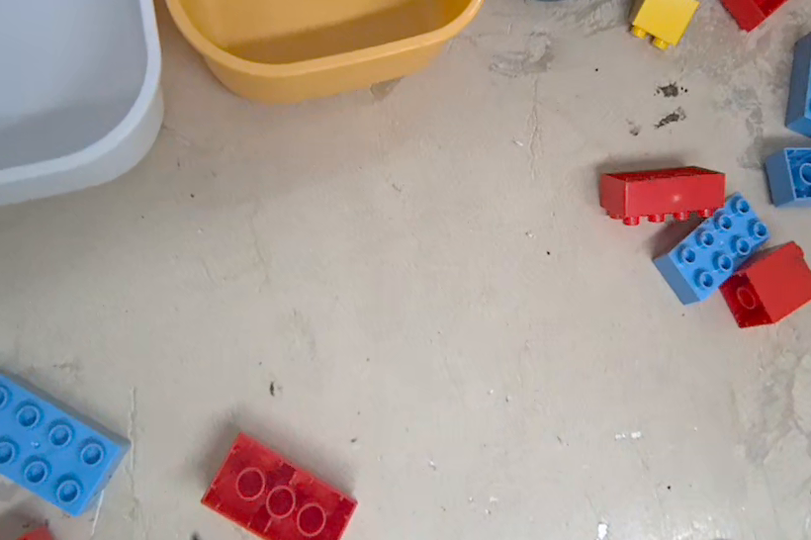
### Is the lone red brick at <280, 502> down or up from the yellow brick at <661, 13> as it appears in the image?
down

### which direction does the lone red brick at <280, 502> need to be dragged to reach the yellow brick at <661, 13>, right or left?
right

